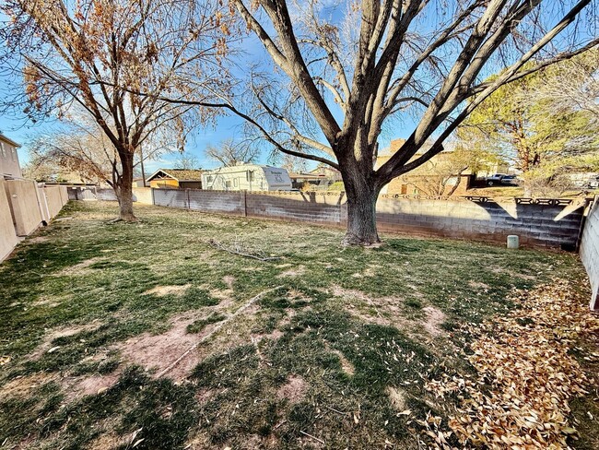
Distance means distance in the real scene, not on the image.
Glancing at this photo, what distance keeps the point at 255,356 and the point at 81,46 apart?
16.1 ft

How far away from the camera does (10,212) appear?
189 inches

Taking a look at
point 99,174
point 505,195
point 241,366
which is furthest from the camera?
point 505,195

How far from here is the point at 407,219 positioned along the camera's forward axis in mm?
7254

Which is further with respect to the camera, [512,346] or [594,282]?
[594,282]

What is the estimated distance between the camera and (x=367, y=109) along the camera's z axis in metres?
4.72

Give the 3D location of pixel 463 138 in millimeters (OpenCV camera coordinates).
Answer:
(7700, -4056, 11125)

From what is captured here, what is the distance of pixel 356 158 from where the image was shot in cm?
456

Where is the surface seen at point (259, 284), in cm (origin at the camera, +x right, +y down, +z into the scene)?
(-54, 81, 321)

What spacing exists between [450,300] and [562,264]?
3204 mm

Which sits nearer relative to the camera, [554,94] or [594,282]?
[594,282]

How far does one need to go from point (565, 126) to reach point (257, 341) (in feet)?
40.5

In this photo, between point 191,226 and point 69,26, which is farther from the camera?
point 191,226

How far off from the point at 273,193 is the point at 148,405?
8919mm

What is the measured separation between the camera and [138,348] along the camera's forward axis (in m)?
1.93

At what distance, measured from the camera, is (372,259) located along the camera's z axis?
4340mm

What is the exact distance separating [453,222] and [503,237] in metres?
1.10

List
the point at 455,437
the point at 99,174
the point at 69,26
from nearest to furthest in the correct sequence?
the point at 455,437 → the point at 69,26 → the point at 99,174

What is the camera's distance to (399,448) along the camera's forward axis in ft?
3.97

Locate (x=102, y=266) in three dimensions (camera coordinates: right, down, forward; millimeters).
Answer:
(-3226, 688, 3875)

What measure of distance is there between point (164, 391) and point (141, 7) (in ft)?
15.9

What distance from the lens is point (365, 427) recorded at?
4.29 ft

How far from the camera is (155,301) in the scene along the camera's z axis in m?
2.71
